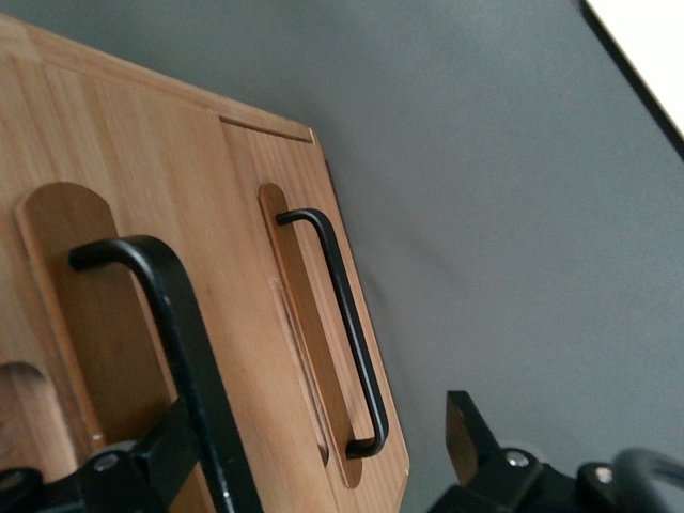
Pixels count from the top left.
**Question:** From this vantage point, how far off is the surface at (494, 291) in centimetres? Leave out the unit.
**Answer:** 35.5

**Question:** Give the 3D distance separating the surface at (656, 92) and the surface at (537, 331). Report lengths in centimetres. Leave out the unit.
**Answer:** 20.1

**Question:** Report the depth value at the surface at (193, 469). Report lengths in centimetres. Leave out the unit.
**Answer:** 14.1

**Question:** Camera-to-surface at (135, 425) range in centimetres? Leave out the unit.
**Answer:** 12.7

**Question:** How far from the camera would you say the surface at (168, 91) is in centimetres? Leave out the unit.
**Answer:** 19.3

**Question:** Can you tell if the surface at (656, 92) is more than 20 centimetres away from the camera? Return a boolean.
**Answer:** true

